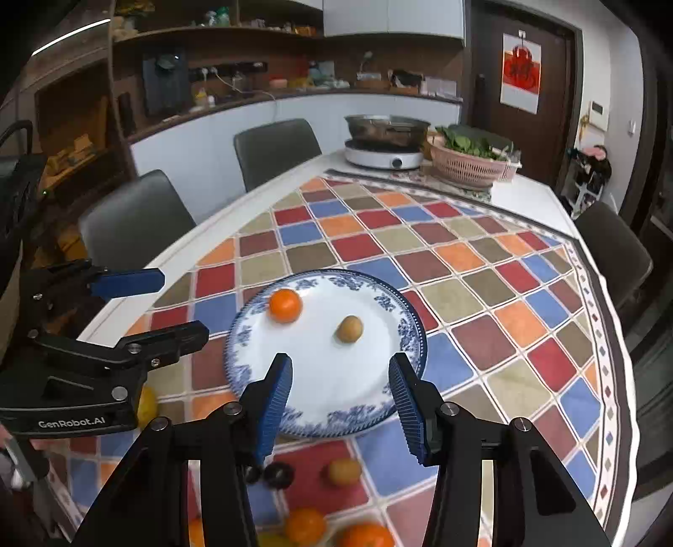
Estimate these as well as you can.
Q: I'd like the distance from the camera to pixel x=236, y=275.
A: ~370 millimetres.
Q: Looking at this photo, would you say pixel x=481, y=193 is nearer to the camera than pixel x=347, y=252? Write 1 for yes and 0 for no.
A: 0
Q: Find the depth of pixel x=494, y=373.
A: ~241 millimetres.
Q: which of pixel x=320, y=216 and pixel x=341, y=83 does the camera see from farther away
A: Pixel x=341, y=83.
